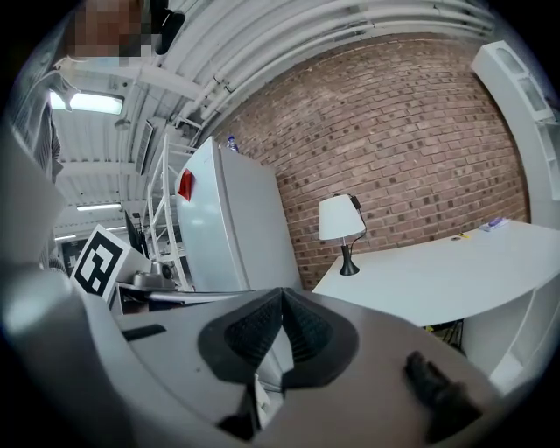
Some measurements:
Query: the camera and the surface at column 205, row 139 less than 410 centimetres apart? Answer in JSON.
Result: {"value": true}
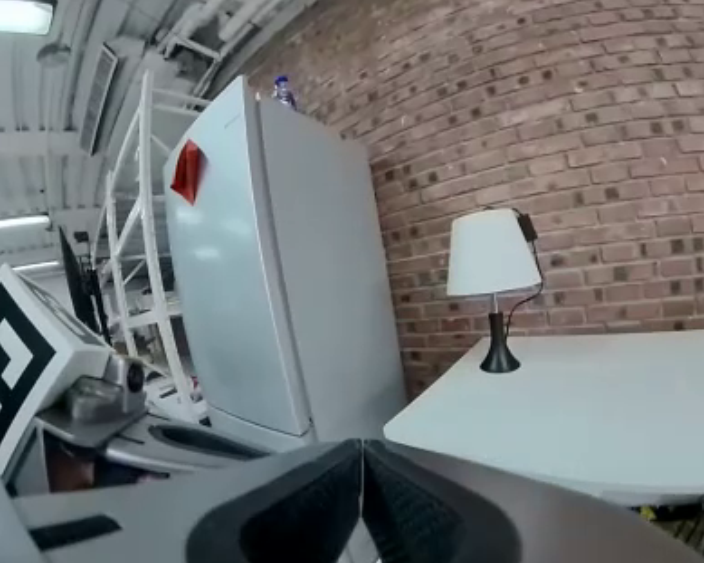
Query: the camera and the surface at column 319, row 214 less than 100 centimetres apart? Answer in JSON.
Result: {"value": true}
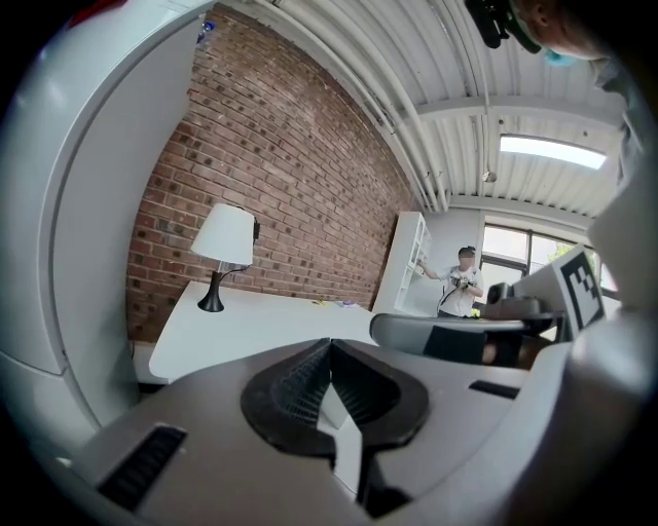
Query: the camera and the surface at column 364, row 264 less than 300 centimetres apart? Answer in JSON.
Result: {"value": true}
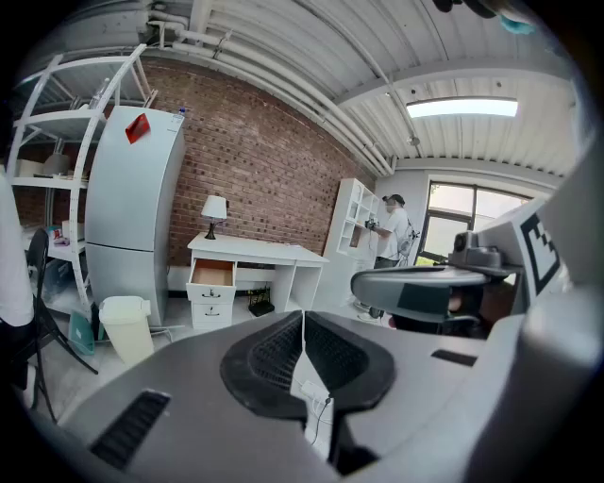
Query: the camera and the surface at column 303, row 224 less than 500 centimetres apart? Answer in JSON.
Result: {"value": true}
